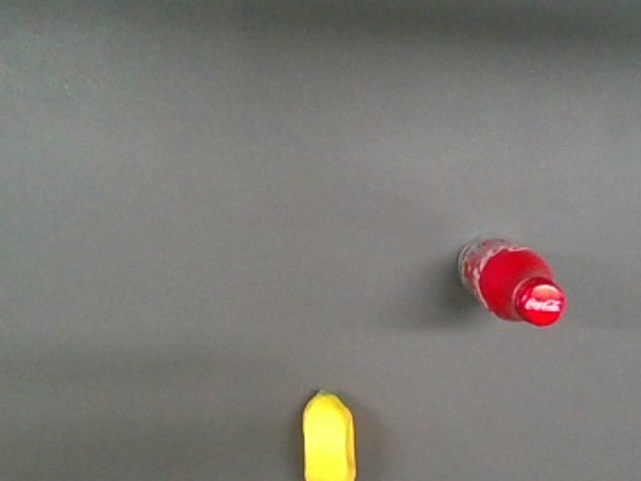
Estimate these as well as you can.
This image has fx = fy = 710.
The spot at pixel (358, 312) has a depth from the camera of 23.6 inches.
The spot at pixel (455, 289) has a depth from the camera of 23.5 inches.
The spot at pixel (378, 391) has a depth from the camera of 23.8 inches.
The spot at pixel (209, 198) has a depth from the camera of 23.6 inches.
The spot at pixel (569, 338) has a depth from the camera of 23.3 inches.
